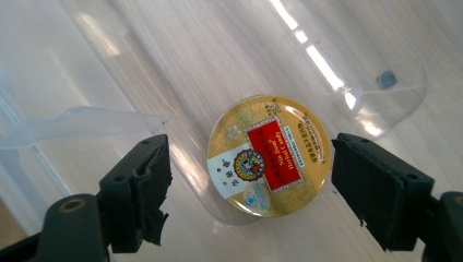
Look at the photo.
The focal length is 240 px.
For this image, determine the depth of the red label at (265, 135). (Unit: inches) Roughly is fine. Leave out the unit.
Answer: 5
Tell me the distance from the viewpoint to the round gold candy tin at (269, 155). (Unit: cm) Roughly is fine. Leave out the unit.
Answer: 13
